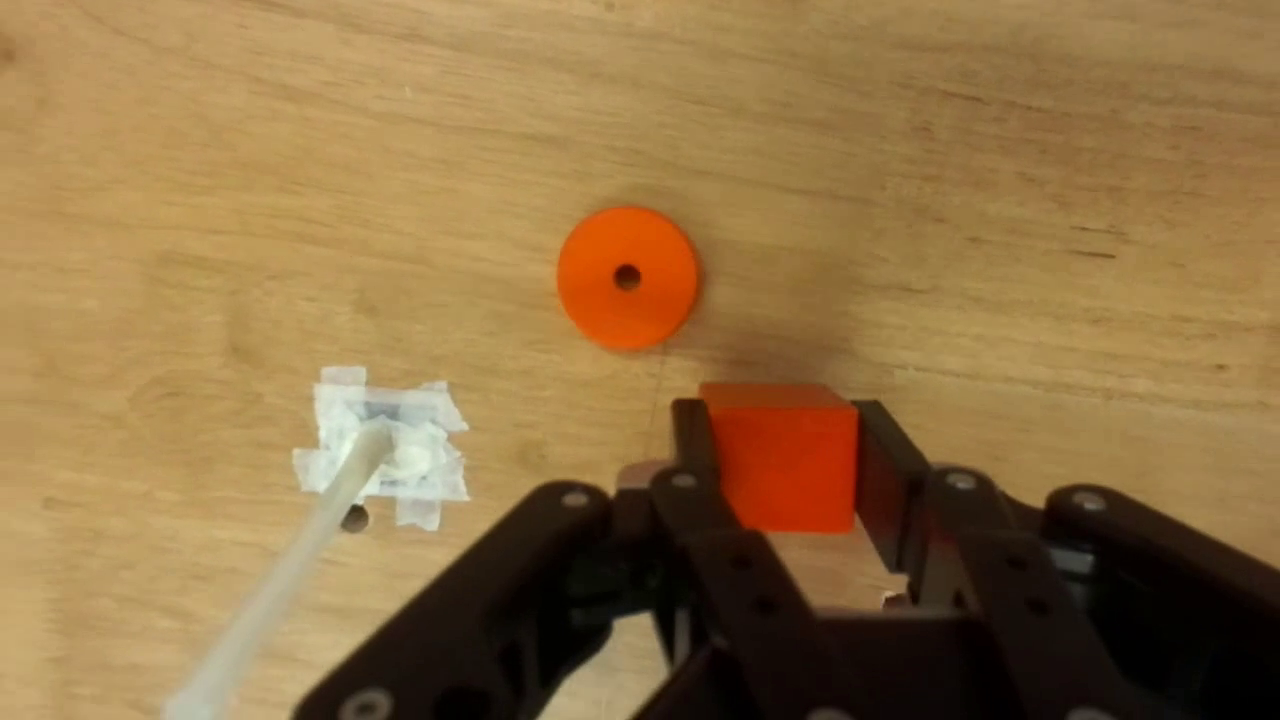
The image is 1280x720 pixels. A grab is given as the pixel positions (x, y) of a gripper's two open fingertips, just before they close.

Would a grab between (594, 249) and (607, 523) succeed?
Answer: No

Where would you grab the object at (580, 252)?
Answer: [[534, 218], [721, 335]]

